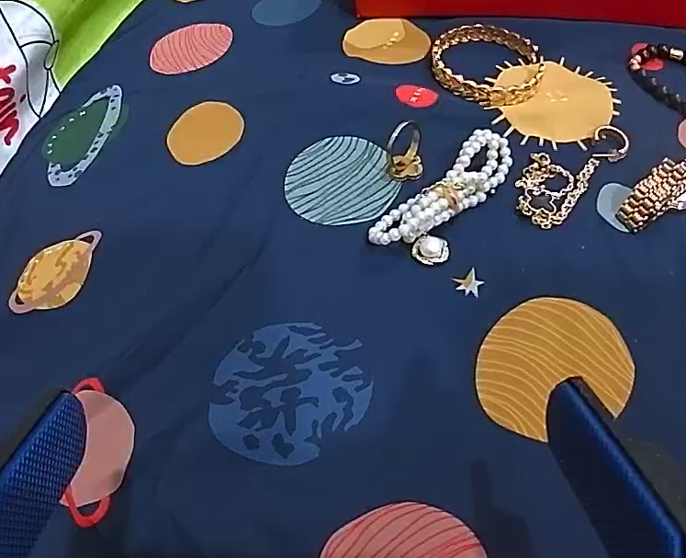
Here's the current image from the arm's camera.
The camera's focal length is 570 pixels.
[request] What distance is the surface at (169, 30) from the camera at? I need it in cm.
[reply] Looks like 30.5 cm.
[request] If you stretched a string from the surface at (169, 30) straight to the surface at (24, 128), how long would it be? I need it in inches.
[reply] Looks like 4.1 in.
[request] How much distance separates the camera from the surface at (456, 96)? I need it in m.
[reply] Approximately 0.250 m.
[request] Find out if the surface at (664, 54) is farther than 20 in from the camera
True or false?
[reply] false
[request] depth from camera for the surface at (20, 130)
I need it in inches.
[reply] Somewhere near 10.9 in.
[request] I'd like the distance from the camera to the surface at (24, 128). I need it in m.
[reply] It's 0.278 m away.
